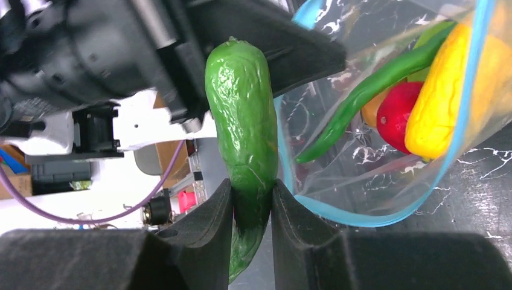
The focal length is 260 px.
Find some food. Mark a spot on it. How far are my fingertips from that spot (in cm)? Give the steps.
Where the fingertips would meet: at (253, 181), depth ≈ 14.9 cm
Food: at (237, 78), depth ≈ 10.2 cm
Forward = object depth − fingertip depth = 10.2 − 14.9 = -4.7 cm
Right of the fingertips ≈ -0.5 cm
Down from the fingertips ≈ -4.6 cm
Straight-line distance = √(forward² + right² + down²) = √((-4.7)² + (-0.5)² + (-4.6)²) = 6.6 cm
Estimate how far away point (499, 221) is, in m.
0.276
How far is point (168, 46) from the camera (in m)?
0.122
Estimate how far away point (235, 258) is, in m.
0.133
